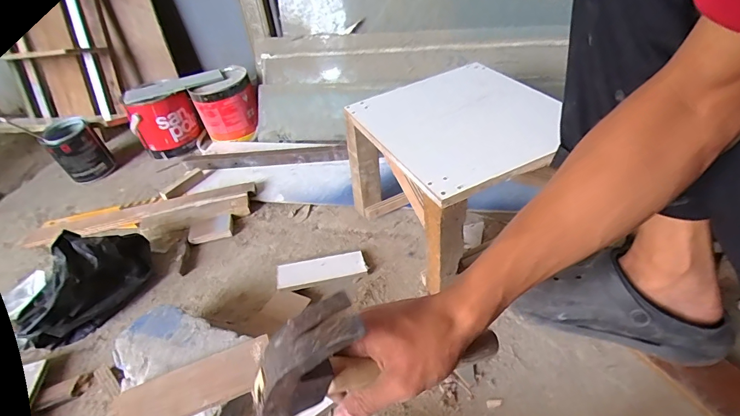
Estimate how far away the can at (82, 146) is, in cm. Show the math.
Edges: (54, 121), (102, 178)
True size ~ 18.3 cm
Size in pixels = sqrt((102 - 54)**2 + (178 - 121)**2) = 75 px
Focal length ~ 400 px
Distance from the camera = focal length * true size / size in pixels = 400 * 18.3 / 75 = 97.6 cm
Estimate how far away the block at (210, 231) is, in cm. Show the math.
Edges: (188, 234), (233, 224)
True size ~ 9.1 cm
Size in pixels = sqrt((233 - 188)**2 + (234 - 224)**2) = 46 px
Distance from the camera = focal length * true size / size in pixels = 400 * 9.1 / 46 = 79.1 cm
